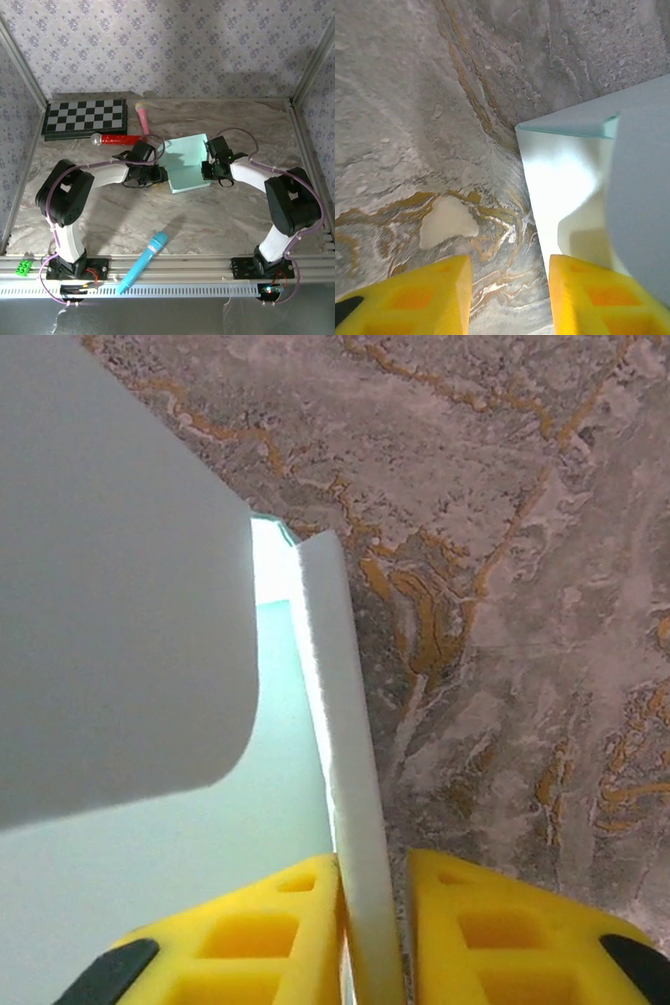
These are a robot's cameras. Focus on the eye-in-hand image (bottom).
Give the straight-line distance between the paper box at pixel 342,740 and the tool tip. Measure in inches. 1.2 inches
